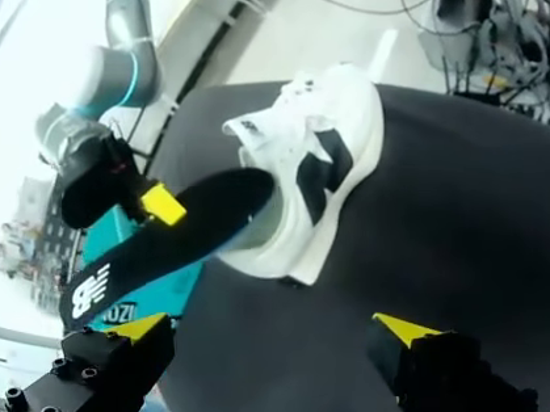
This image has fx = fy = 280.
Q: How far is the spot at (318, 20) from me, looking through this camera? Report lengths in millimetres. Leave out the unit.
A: 1771
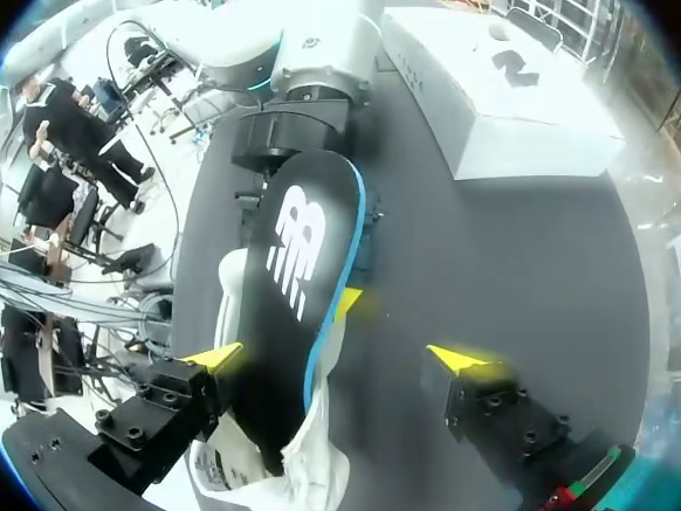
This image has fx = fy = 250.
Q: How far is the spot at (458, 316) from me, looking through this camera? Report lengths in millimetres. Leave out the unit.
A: 208
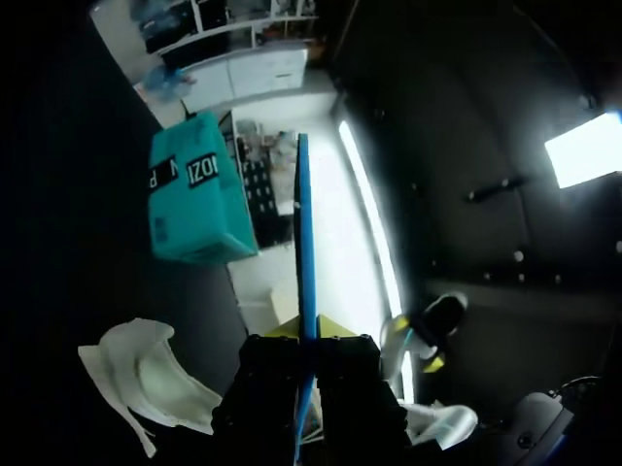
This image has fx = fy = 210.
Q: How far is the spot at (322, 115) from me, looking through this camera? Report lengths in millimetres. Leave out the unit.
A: 3529
